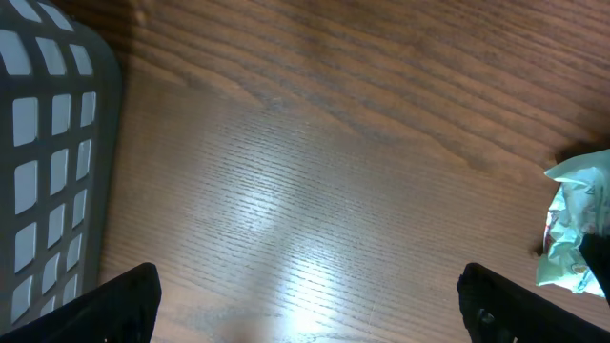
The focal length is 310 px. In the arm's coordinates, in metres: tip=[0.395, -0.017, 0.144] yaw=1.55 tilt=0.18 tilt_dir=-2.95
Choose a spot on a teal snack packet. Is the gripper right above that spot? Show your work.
Teal snack packet: at (579, 209)
Where the gripper would land: (313, 161)
Error right in the image ~ 0.194 m
Error up in the image ~ -0.026 m
Image right, in the arm's axes = (cos(yaw), sin(yaw)) = (cos(1.55), sin(1.55)) = (0.021, 1.000)
Image up, in the arm's axes = (-sin(yaw), cos(yaw)) = (-1.000, 0.021)
Move = error right * image right + error up * image up = 0.194 * (0.021, 1.000) + (-0.026) * (-1.000, 0.021) = (0.030, 0.193) m
Goal = tip + move = (0.395, -0.017) + (0.030, 0.193) = (0.425, 0.176) m
Length of the move = sqrt(0.030**2 + 0.193**2) = 0.195 m
Lined up (within 0.02 m)? 0.195 >= 0.02, so no
